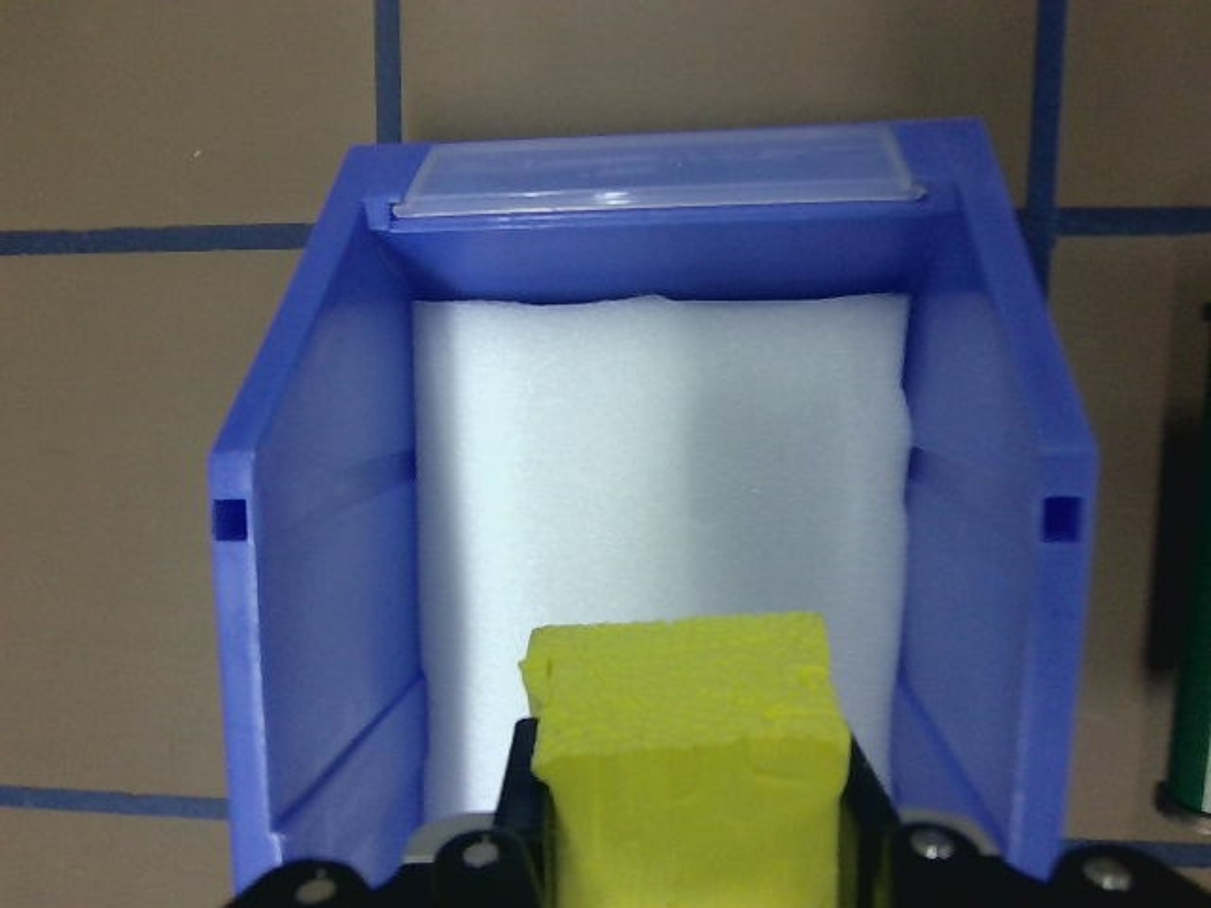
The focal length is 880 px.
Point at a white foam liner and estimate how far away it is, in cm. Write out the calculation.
Pixel: (663, 532)
Opposite edges: (421, 560), (905, 549)
Apparent size = sqrt((905 - 421)^2 + (560 - 549)^2) = 484 px
Real size ≈ 17.1 cm
Distance from the camera = focal length * real size / apparent size = 880 * 17.1 / 484 = 31.1 cm
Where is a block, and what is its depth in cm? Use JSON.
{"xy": [687, 753], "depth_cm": 13.5}
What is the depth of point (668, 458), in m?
0.308
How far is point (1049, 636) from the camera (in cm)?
19.7
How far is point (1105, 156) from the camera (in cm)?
30.7
